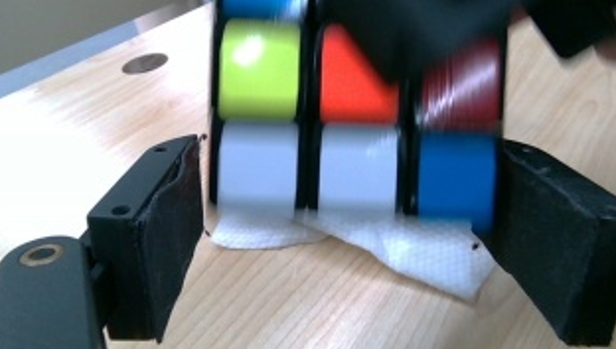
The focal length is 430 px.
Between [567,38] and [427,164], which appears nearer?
[427,164]

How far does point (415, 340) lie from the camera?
182 millimetres

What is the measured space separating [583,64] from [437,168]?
325 mm

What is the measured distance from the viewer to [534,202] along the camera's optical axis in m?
0.08

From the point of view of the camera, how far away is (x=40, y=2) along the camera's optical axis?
136.0 cm

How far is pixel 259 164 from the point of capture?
93 mm

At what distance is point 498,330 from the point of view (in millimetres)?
182

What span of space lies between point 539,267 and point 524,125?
0.23m

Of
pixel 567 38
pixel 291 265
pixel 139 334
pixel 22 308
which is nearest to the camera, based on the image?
pixel 22 308

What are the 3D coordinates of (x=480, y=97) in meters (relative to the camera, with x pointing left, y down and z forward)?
(-0.037, -0.016, 0.091)

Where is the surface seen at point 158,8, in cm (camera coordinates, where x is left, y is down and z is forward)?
(61.6, -68.6, 172.2)

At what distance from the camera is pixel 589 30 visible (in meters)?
0.11

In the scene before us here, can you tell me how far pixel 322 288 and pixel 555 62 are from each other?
0.28 meters

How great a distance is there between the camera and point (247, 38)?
0.09 m

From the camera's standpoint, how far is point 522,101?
30.8 cm

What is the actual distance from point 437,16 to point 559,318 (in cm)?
5.7

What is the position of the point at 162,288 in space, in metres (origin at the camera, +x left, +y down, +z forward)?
(0.027, 0.021, 0.081)

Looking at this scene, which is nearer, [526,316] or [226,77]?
[226,77]

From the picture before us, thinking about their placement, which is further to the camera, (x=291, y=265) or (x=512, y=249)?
(x=291, y=265)

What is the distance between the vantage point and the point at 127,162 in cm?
30.5

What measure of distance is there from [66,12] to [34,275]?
5.552ft

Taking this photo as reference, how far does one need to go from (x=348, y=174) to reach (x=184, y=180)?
0.114 feet

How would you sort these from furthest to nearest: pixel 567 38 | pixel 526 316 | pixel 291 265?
pixel 291 265 > pixel 526 316 > pixel 567 38
